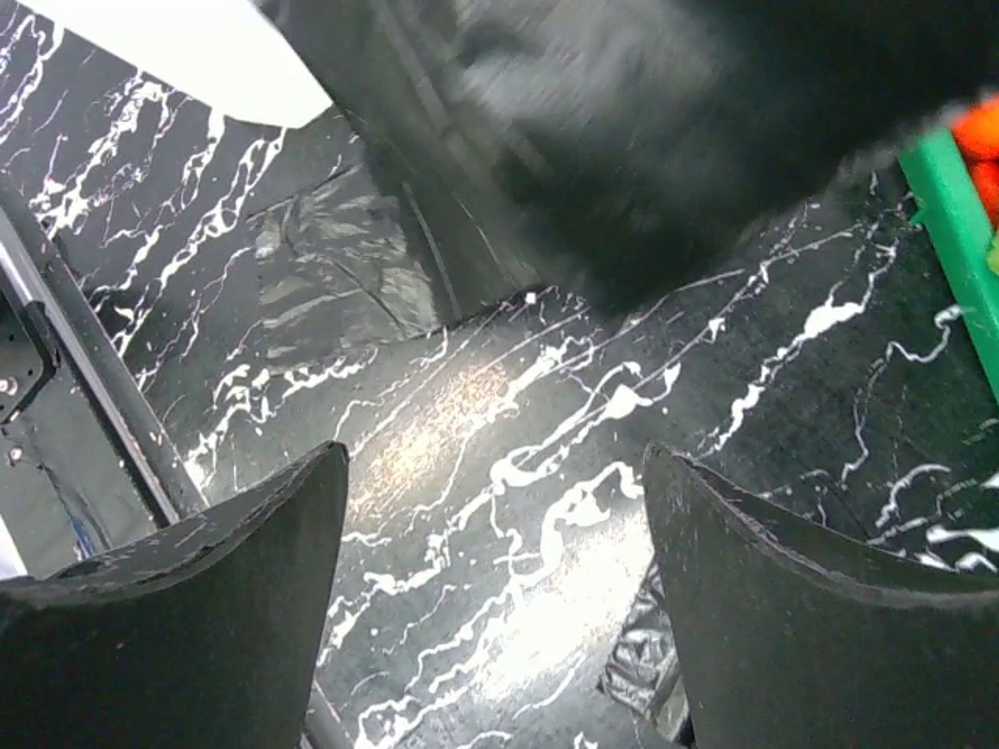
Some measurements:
Which direction and how far sideways to align the fingertips with the green tray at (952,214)?
Options: 176 mm right | 176 mm left
Answer: 176 mm right
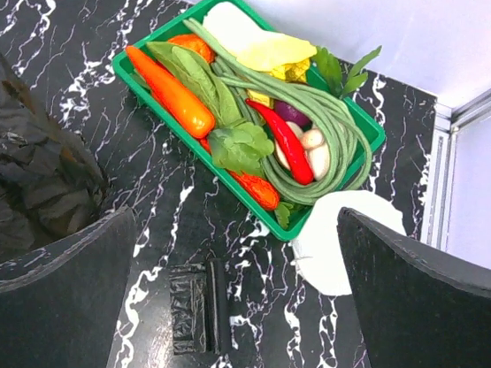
Which direction and how far sideways to align the fingertips with the green leaf at (356,82)?
Options: 175 mm left | 175 mm right
Answer: 175 mm right
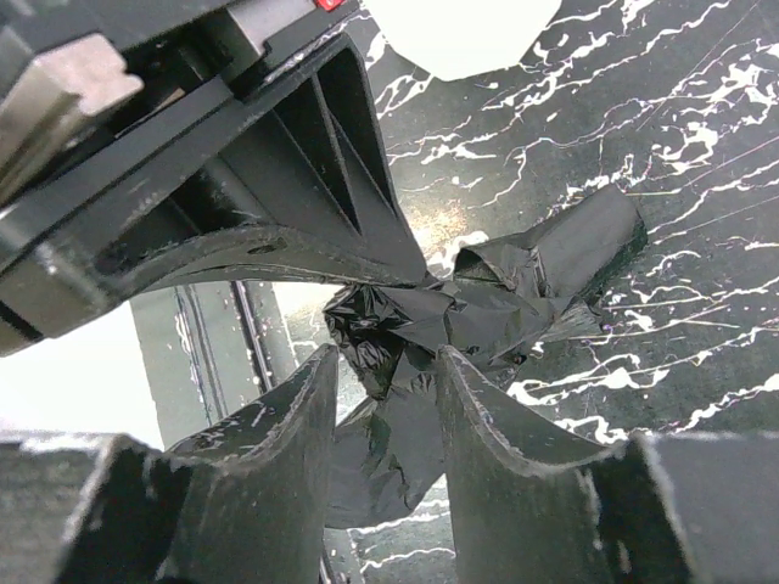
Which direction and how far sideways to align the fingertips with the black trash bag at (402,325)?
Answer: 5 mm right
